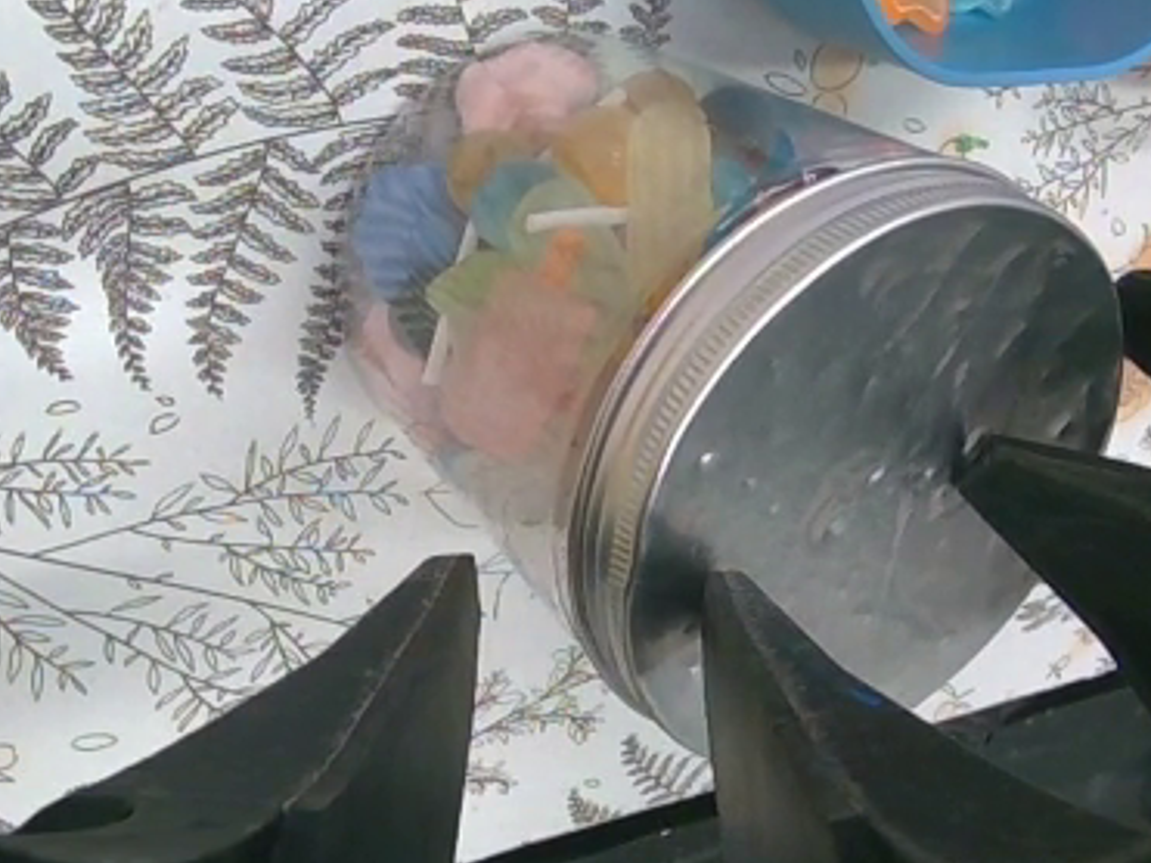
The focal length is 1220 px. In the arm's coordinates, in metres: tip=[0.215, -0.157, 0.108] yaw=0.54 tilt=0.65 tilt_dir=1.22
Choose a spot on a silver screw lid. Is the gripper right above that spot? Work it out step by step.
Silver screw lid: pixel (901, 311)
Going straight down, the gripper lands at: (585, 593)
Gap right in the image ≈ 0.038 m
Gap up in the image ≈ 0.033 m
Image right, in the arm's axes = (cos(yaw), sin(yaw)) = (cos(0.54), sin(0.54)) = (0.858, 0.514)
Image up, in the arm's axes = (-sin(yaw), cos(yaw)) = (-0.514, 0.858)
Move = gap right × image right + gap up × image up = 0.038 × (0.858, 0.514) + 0.033 × (-0.514, 0.858) = (0.016, 0.048) m
New position = tip + move = (0.215, -0.157) + (0.016, 0.048) = (0.231, -0.109) m
Distance to move = √(0.016² + 0.048²) = 0.051 m
Lined up (within 0.02 m)? 0.051 ≥ 0.02, so no
